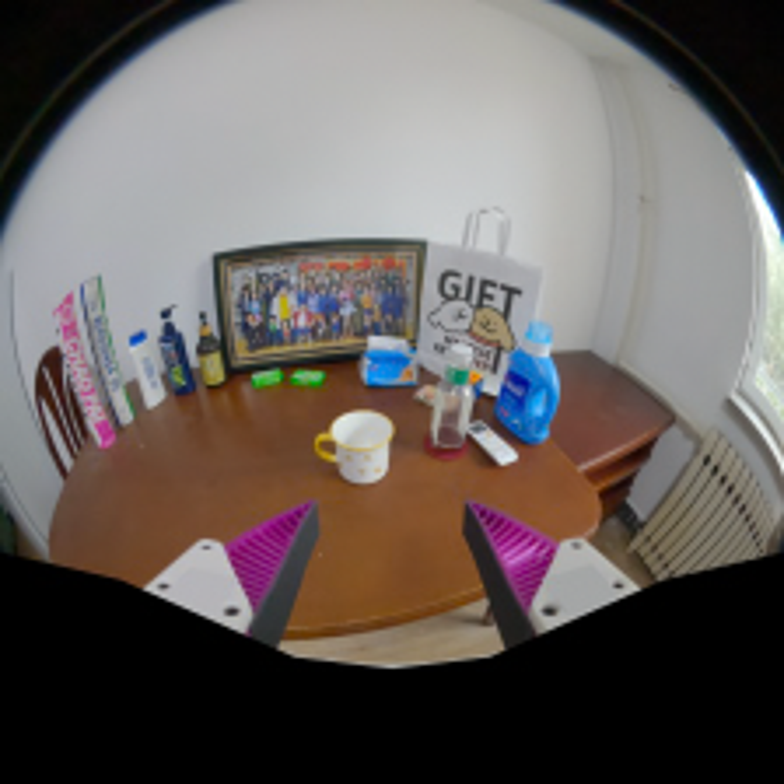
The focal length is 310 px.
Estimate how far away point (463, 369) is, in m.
0.490
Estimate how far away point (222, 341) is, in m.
0.731
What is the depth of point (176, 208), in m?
0.559
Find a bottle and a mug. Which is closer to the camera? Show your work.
Bottle: at (530, 397), depth ≈ 57.0 cm
Mug: at (362, 460), depth ≈ 46.9 cm
Comparison: 46.9 < 57.0
Closer: mug
